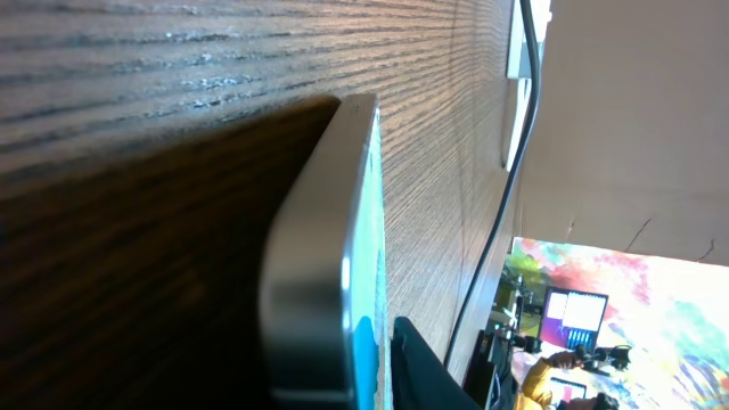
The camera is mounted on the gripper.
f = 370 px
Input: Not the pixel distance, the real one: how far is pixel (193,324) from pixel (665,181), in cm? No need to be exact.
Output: roughly 82 cm
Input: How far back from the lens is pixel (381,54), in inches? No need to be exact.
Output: roughly 4 in
